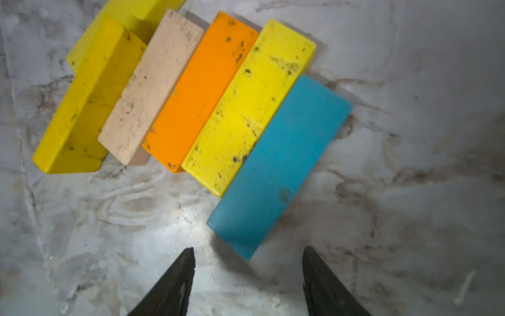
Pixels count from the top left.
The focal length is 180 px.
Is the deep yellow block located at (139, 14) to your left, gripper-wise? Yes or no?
yes

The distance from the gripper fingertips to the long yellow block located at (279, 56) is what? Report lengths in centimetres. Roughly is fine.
roughly 10 centimetres

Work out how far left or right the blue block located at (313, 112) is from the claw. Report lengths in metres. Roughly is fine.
right by 0.03 metres

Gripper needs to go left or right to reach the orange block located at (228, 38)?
left

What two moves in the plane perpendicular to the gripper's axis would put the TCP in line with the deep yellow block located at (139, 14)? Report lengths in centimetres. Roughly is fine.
left by 7 centimetres; up by 11 centimetres

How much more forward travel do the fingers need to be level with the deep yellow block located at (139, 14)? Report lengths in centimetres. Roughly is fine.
roughly 7 centimetres

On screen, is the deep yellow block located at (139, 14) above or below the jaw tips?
above

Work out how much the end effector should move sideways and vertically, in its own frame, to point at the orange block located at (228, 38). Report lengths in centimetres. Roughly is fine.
left by 1 centimetre; up by 10 centimetres

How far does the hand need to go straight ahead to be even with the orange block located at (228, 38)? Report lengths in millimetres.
roughly 51 millimetres

